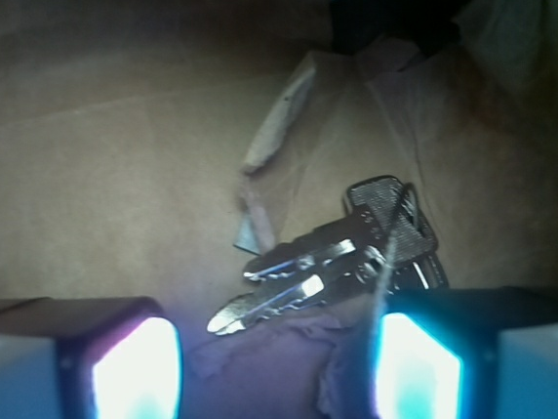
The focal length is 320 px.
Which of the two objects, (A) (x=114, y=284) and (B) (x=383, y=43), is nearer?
(A) (x=114, y=284)

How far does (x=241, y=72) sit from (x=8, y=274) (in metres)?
0.075

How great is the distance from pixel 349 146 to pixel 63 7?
81 mm

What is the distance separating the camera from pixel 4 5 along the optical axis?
64 mm

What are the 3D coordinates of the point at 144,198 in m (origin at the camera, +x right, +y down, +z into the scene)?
(-0.032, -0.003, 0.075)

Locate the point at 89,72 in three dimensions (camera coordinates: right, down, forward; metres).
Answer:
(-0.047, -0.034, 0.076)

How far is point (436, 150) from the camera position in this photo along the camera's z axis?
9.3 centimetres

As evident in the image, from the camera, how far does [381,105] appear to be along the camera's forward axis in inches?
3.78

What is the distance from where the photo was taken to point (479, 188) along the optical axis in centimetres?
9.2

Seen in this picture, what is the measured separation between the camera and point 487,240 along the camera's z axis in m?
0.092

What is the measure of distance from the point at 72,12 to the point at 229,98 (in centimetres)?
4.3

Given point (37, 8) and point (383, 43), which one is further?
point (383, 43)

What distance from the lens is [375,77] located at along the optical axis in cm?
9.5

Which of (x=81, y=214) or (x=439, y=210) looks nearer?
(x=81, y=214)

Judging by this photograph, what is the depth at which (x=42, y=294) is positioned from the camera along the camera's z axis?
0.064 metres

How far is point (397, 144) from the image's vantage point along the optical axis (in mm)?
95

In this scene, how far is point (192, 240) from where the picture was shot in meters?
0.076

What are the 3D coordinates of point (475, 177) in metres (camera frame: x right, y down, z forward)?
(0.057, -0.009, 0.092)

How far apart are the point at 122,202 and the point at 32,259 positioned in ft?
0.073

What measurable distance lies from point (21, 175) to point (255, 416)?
0.076 meters

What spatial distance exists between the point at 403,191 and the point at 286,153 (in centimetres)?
3.7
